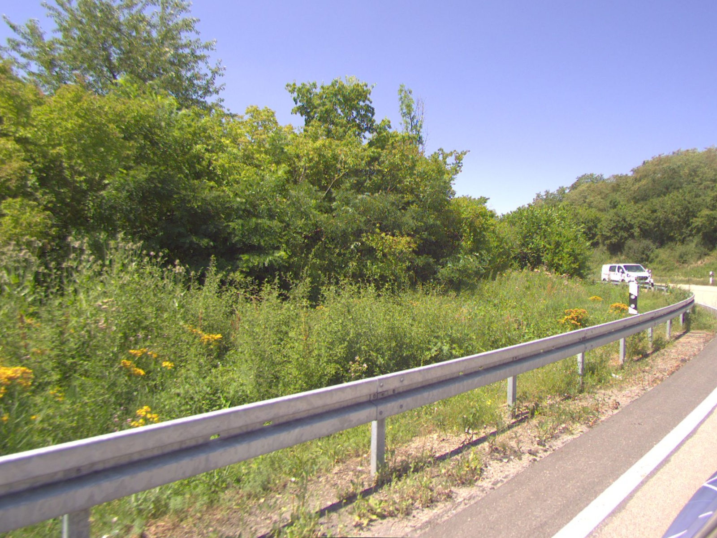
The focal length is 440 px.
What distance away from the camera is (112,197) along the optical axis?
9.08m

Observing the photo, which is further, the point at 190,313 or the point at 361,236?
the point at 361,236

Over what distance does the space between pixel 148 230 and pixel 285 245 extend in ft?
11.2

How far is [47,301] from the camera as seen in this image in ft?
14.3

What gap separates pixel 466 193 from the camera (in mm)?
24797

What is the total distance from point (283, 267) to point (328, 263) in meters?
1.74

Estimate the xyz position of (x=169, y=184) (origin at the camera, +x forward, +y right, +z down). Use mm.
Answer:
(9616, -4093, -1773)

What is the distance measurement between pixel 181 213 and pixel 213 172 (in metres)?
1.59

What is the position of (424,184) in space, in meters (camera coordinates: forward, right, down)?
(16.61, 2.47, -3.05)

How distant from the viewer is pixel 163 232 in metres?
9.91

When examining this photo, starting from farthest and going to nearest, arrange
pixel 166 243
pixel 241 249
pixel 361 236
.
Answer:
pixel 361 236 > pixel 241 249 > pixel 166 243

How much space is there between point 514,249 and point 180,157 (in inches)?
946

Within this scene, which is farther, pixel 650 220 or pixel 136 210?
pixel 650 220

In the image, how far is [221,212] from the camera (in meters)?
11.0

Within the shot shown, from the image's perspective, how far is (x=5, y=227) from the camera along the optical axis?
7.05 meters

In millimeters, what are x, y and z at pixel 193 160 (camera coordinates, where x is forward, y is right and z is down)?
(11299, -4201, -2649)

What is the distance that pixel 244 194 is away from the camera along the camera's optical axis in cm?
1050

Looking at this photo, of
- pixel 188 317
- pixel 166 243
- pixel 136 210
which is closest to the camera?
pixel 188 317

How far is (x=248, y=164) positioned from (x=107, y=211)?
454cm

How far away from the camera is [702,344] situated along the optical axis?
895 cm

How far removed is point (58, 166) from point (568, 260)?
25.5 metres

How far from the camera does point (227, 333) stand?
6.61 meters
